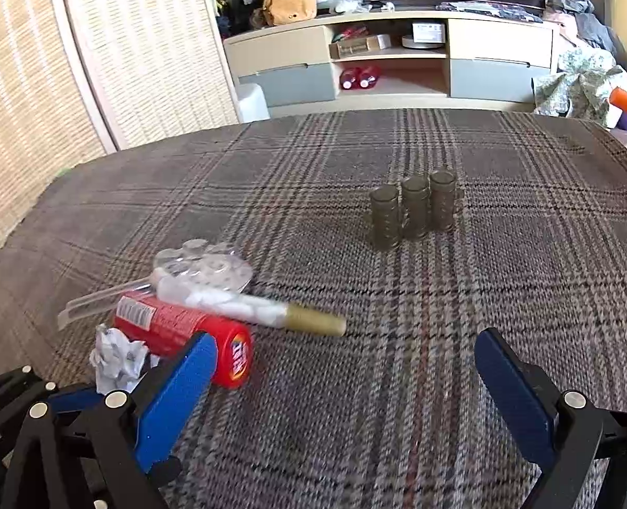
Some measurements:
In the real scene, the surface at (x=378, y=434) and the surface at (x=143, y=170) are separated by four hundred twenty-six millimetres, point to point.
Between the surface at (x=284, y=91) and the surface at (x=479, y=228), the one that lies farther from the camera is the surface at (x=284, y=91).
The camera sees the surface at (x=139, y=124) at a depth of six hundred ninety-three millimetres.
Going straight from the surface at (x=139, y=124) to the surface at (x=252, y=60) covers seven hundred eighty-four millimetres.
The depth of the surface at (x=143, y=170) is three hundred ninety-three millimetres.
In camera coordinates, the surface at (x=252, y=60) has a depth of one thousand two hundred thirty-seven millimetres.
